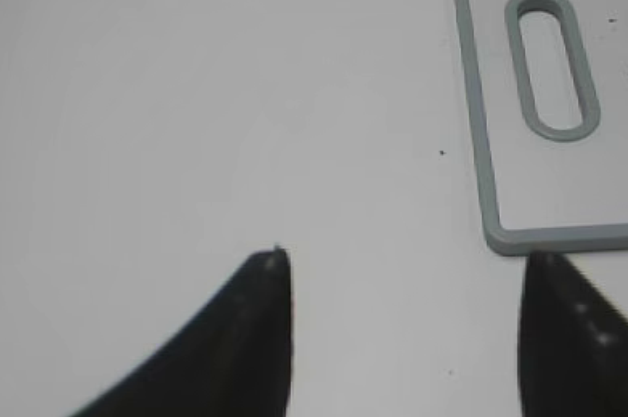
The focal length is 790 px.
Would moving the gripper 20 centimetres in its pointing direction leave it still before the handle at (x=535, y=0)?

yep

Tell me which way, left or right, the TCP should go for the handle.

right

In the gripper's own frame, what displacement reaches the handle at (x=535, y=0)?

8.0 centimetres to the right; 3.4 centimetres down; 35.4 centimetres forward

